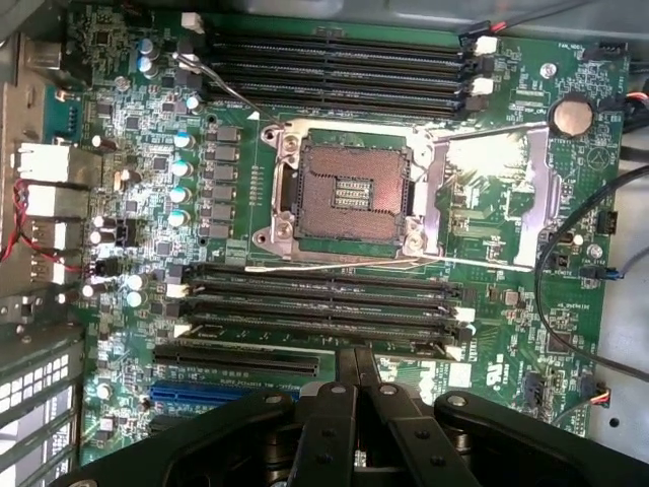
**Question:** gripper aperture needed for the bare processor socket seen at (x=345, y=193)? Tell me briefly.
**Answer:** Approximately 5.7 cm.

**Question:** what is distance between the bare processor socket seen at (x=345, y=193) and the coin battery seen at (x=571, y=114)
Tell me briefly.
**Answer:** Roughly 12.6 cm.

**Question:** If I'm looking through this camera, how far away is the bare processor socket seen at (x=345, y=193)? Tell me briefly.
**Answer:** Maybe 21.5 cm.

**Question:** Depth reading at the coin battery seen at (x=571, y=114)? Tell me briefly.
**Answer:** 20.8 cm, roughly.

